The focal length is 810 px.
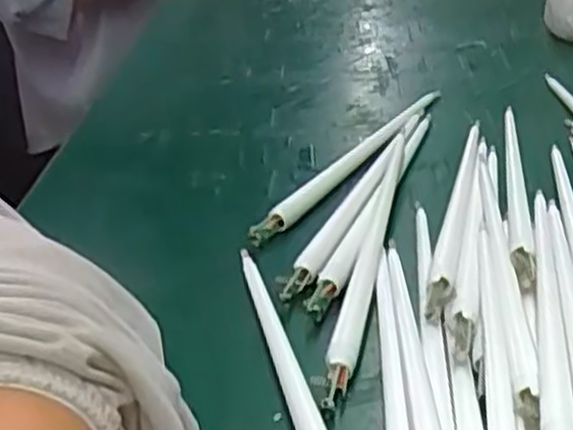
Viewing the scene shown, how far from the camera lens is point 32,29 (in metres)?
0.981

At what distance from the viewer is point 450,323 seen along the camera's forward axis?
31.2 cm

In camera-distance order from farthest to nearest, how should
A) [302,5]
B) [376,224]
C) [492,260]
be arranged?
[302,5]
[376,224]
[492,260]

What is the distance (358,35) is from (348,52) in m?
0.047

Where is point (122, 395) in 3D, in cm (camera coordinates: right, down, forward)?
(-3.9, 4.4, 21.0)

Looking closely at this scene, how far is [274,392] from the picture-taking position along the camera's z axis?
1.006ft

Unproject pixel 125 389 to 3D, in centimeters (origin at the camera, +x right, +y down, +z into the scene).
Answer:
(-3.8, 4.3, 21.0)

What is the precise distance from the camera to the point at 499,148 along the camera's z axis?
1.478 ft

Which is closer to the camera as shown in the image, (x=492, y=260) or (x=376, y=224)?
(x=492, y=260)

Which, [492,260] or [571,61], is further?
[571,61]

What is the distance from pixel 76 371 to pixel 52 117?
0.896 m

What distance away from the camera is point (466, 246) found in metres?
0.352

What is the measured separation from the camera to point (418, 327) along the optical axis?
12.66 inches

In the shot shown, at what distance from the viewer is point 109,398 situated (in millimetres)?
207

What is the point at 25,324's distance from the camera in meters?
0.200

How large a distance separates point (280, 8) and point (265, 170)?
0.329m

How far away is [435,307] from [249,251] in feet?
0.331

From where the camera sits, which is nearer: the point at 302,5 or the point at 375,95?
the point at 375,95

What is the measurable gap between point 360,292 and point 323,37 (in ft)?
1.186

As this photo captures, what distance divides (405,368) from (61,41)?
2.605 ft

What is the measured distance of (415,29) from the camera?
678mm

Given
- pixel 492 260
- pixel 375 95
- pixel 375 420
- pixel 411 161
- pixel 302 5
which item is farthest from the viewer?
pixel 302 5

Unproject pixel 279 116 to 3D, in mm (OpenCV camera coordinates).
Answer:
(-3, -64, 534)
